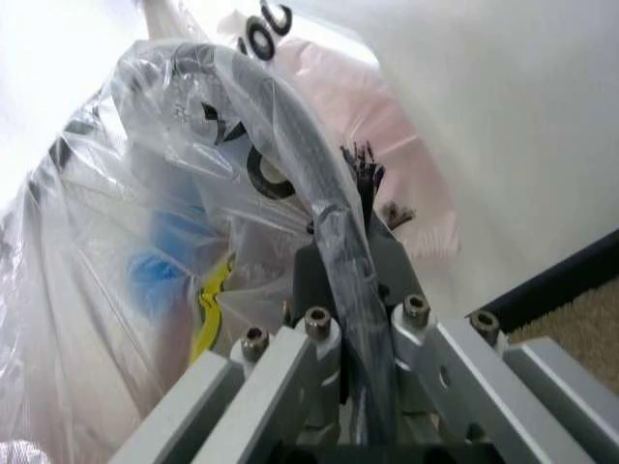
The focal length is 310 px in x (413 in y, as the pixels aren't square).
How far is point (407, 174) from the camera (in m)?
0.32
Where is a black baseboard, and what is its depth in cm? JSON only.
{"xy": [590, 268], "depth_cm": 38.9}
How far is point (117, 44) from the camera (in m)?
0.37
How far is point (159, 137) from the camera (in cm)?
14.7
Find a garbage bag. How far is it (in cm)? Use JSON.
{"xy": [194, 166], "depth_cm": 15.0}
